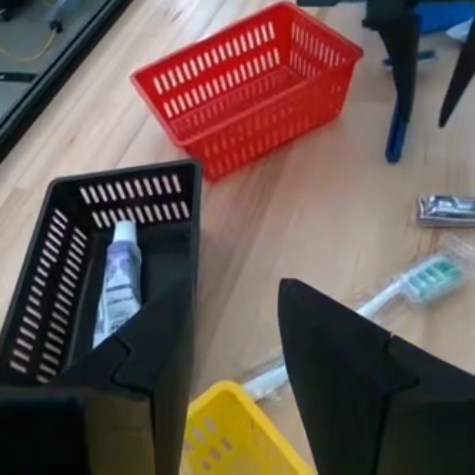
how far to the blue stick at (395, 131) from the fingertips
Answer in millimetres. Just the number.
272
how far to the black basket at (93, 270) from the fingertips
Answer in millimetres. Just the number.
245
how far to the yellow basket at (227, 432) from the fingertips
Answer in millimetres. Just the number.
132
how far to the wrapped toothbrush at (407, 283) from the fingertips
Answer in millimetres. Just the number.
189
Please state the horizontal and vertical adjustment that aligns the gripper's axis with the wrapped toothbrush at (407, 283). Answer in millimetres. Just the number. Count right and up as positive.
110, -67
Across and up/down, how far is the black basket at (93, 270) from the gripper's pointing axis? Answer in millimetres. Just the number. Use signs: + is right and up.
-86, -93
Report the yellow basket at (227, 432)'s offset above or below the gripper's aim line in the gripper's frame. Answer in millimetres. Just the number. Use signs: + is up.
-111
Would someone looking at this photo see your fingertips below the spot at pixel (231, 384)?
no
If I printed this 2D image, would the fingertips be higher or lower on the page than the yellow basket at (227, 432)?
higher
